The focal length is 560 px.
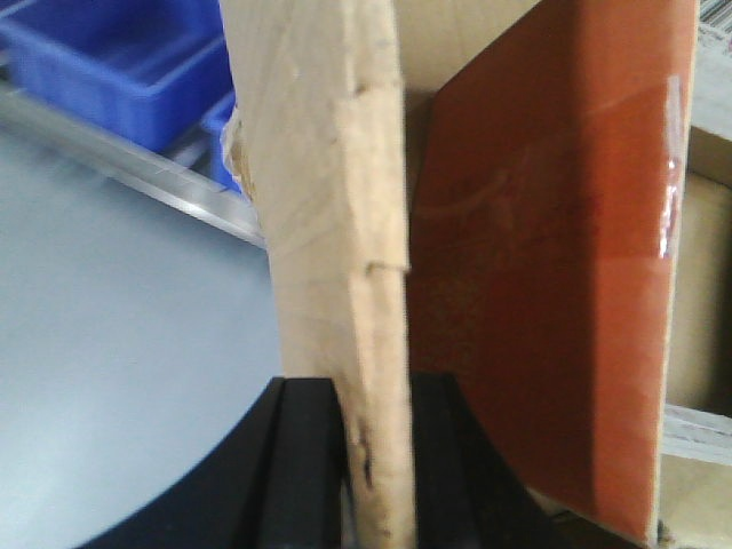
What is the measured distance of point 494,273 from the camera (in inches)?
7.56

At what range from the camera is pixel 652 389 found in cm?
12.3

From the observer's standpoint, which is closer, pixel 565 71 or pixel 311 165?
pixel 311 165

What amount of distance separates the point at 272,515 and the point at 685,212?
0.316 metres

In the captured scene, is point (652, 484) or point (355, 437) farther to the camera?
point (652, 484)

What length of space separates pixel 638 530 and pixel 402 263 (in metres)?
0.091

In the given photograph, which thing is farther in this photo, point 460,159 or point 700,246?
point 700,246

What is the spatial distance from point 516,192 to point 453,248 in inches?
1.92

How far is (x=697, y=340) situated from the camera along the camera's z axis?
30.1cm

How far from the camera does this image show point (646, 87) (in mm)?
129

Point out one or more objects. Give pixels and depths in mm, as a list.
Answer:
- open brown cardboard box [331, 172]: 89 mm

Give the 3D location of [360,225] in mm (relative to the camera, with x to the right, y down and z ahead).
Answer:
(1, -3, 80)

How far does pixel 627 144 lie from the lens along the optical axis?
0.133 metres

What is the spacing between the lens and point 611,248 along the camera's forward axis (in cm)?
13.4

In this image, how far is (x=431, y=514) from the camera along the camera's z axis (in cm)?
7.0

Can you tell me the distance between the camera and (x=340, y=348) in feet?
0.307

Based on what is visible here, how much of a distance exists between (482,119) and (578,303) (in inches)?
3.84

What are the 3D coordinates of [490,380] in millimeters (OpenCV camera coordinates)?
(45, 43, 188)
